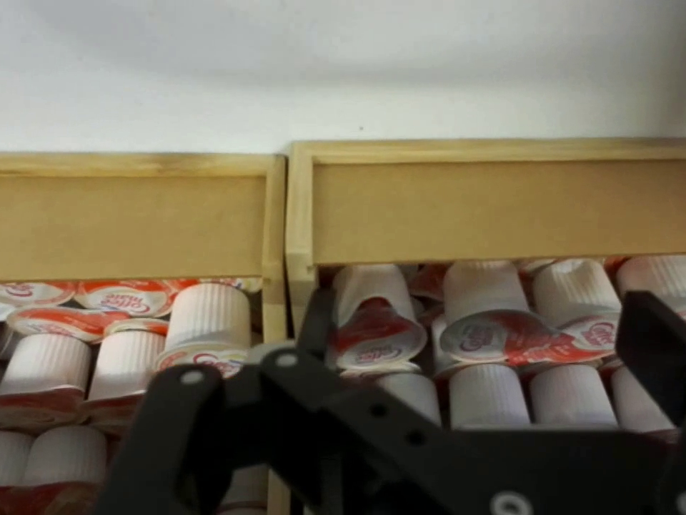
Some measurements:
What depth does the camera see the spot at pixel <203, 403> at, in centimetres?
Approx. 10.3 centimetres
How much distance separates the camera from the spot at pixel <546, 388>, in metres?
Approx. 0.195 metres
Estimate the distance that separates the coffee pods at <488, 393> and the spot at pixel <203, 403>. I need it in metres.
Approx. 0.116 metres
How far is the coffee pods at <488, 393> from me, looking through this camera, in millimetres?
Approx. 185 millimetres
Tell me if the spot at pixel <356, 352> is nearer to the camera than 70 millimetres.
No
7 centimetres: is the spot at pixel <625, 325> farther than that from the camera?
Yes
